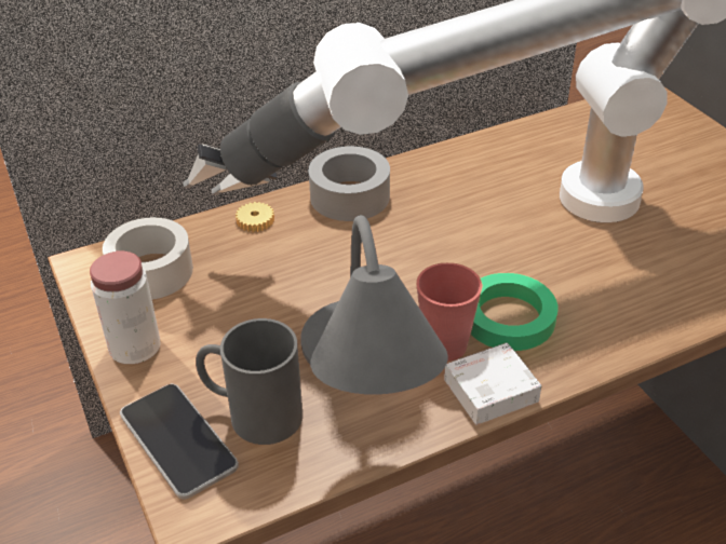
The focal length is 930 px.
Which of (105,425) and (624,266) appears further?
(105,425)

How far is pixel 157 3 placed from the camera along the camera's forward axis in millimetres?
1340

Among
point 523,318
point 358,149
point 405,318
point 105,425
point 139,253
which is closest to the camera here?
point 405,318

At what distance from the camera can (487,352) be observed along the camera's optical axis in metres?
1.057

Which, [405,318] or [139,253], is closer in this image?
[405,318]

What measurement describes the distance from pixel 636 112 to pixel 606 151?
7.3cm

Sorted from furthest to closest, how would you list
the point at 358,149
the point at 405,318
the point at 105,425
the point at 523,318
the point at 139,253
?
the point at 105,425 > the point at 358,149 > the point at 139,253 > the point at 523,318 > the point at 405,318

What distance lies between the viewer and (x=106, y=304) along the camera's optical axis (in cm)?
102.0

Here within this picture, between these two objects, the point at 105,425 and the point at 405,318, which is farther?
the point at 105,425

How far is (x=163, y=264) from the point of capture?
1147 millimetres

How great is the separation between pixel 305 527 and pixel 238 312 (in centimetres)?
63.7

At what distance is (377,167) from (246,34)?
0.327 m

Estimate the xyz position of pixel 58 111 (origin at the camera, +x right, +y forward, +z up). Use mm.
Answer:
(-447, 1369, 236)

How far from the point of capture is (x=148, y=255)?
48.67 inches

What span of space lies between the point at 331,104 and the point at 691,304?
52.2cm

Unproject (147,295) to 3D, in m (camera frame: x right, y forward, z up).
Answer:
(-0.241, 1.042, -0.026)

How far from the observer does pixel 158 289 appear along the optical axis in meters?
1.163

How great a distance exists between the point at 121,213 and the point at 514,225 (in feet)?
2.138

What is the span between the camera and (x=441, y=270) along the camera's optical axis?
106.9cm

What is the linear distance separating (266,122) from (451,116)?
74.5cm

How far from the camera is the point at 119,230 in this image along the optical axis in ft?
3.935

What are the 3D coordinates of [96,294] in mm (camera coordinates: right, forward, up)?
(-290, 1016, -24)

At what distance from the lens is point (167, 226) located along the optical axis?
120.5 cm
